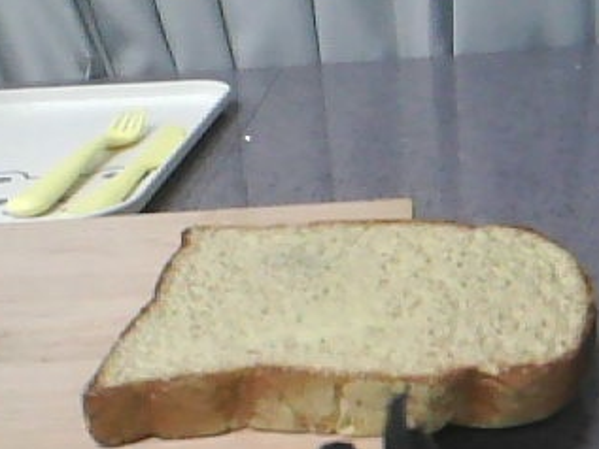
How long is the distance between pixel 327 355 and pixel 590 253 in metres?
0.166

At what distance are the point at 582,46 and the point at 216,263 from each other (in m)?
0.493

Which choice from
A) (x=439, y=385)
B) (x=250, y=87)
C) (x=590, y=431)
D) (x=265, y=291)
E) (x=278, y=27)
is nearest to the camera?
(x=439, y=385)

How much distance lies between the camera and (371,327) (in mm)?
267

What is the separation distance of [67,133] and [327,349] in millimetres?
406

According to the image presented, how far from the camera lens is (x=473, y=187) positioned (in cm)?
46.3

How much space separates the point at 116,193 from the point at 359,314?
0.240 meters

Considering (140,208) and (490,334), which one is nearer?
(490,334)

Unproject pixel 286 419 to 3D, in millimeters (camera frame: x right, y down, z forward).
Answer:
(-4, 53, 253)

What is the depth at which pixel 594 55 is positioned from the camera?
0.692m

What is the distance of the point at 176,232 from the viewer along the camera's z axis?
401 mm

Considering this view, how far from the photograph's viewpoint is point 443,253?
31.0 cm

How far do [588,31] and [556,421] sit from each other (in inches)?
20.62

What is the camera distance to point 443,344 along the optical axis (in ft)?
0.834

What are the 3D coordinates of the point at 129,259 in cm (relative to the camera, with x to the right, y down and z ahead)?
(-6.8, 1.4, 38.1)

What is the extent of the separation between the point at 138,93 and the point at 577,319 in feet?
1.561

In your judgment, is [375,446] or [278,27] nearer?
[375,446]

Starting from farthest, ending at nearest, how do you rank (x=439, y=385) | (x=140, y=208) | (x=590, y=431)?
(x=140, y=208) → (x=590, y=431) → (x=439, y=385)

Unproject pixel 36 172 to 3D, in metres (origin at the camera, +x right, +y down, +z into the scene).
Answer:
(-0.150, -0.029, 0.548)

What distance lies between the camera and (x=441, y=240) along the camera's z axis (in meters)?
0.319

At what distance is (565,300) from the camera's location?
0.275 meters

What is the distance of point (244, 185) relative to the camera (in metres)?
0.500
